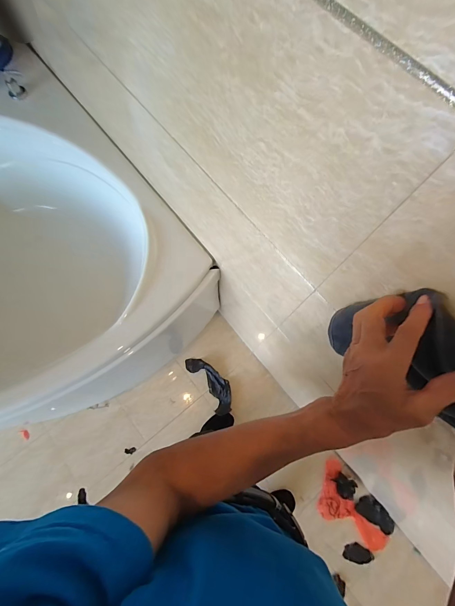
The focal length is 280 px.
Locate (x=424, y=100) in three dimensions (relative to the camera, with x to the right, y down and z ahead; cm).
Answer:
(12.8, -13.2, 17.9)

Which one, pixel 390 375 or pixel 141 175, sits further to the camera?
pixel 141 175

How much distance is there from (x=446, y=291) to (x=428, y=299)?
1.6cm

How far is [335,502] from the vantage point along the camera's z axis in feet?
3.540

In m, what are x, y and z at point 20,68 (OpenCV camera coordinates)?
(-0.648, -0.734, 0.863)

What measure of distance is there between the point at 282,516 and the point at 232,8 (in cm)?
57.1

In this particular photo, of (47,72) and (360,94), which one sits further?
(47,72)

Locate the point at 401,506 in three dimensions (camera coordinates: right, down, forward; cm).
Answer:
(67.3, 78.5, 106.3)

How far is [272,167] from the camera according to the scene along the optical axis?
0.342 m

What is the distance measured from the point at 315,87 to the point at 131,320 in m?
0.694

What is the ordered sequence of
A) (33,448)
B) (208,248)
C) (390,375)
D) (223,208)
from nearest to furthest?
(390,375), (223,208), (208,248), (33,448)

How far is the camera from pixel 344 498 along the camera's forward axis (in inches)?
42.30

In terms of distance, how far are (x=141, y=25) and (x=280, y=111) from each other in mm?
259

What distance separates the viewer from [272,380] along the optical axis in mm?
1262

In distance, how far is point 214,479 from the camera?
0.270 meters

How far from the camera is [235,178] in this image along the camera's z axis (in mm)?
432

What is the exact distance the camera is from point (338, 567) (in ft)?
3.314

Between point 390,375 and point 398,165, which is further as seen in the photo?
point 390,375

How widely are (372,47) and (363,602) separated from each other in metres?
1.506

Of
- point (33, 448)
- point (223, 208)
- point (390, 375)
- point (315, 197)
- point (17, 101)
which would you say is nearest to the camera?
point (390, 375)

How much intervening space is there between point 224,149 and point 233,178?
45 mm

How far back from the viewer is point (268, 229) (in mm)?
448

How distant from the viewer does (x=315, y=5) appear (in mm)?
194
